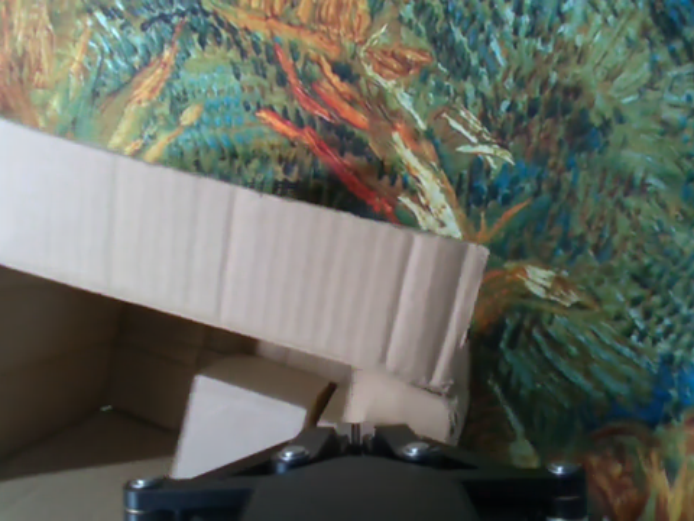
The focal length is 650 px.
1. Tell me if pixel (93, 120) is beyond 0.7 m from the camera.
no
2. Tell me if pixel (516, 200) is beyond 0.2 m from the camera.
yes
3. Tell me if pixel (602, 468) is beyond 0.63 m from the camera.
no
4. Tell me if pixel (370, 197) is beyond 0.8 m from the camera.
no
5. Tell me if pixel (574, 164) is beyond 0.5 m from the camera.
no
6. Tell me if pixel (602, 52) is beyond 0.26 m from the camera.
yes
